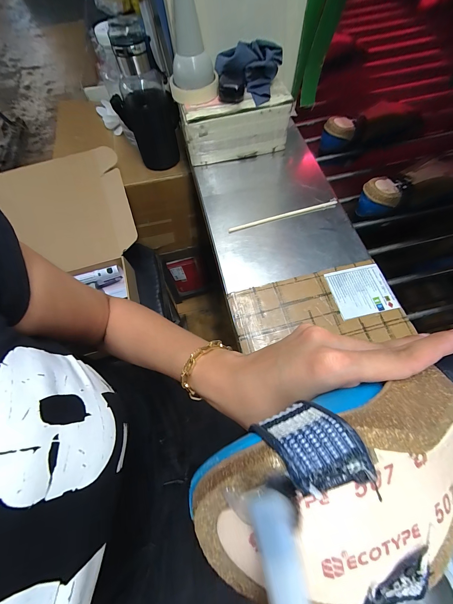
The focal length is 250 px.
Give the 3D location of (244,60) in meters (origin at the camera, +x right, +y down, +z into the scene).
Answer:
(0.030, -0.410, 0.431)

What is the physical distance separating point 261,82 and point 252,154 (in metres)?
0.110

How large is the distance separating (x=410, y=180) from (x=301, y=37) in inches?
13.25

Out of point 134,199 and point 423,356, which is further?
point 134,199

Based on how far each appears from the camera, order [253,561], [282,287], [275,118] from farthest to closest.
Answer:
1. [275,118]
2. [282,287]
3. [253,561]

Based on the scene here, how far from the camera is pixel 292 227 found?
17.00 inches

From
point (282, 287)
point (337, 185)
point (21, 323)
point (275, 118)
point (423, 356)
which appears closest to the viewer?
point (423, 356)

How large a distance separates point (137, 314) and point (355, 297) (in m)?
0.300

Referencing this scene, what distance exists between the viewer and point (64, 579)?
0.494 ft

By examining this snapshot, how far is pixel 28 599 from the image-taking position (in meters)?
0.136

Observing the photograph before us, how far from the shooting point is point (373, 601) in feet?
0.349

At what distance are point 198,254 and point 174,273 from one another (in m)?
0.141

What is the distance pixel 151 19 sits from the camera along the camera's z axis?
780mm

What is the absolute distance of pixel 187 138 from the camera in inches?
17.92

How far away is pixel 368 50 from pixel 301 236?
0.738m

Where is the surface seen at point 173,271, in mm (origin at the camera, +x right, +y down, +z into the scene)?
(-218, -124, 1045)

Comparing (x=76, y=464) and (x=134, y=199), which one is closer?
(x=76, y=464)

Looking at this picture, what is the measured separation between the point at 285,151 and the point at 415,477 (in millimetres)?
564

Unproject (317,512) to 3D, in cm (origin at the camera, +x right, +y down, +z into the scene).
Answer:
(3.8, 8.7, 10.4)

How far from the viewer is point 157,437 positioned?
13.54 inches

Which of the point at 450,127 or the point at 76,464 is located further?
the point at 450,127

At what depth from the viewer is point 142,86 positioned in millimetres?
508

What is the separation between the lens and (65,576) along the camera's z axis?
0.497 ft
